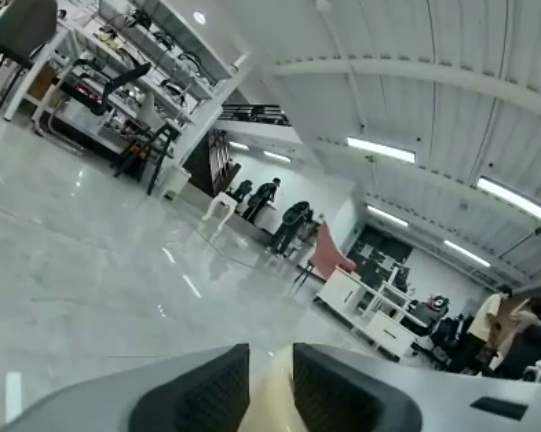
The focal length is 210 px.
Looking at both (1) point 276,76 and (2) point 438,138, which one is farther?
(1) point 276,76

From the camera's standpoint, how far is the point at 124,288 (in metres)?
0.445

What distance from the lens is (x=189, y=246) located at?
1164mm

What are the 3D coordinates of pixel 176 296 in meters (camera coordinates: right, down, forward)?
(-0.291, 0.244, 0.577)

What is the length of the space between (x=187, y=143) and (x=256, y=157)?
3954 millimetres

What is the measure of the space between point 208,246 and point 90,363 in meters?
1.265

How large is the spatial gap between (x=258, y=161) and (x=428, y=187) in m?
4.781

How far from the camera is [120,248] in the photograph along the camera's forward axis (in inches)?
24.26

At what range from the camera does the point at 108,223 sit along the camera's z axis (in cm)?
72.5

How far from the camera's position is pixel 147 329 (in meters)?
0.368

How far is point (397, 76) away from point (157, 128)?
2.925 m

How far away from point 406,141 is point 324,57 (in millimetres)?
1904

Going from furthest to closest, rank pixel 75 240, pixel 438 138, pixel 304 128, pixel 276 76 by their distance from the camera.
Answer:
pixel 304 128, pixel 276 76, pixel 438 138, pixel 75 240

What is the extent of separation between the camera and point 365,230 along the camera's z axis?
18.382 ft

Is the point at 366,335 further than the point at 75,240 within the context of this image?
Yes

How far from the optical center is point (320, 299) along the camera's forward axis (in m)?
2.062

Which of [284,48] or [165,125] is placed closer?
[165,125]

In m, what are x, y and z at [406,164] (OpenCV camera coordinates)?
(2.630, -1.058, 3.622)

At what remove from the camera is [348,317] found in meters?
1.725

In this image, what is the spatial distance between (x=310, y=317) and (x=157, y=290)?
1.110m

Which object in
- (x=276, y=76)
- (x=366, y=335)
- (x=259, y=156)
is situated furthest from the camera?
(x=259, y=156)

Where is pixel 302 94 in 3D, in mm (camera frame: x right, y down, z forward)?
(617, -2420, 3854)

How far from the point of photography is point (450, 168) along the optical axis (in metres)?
2.883
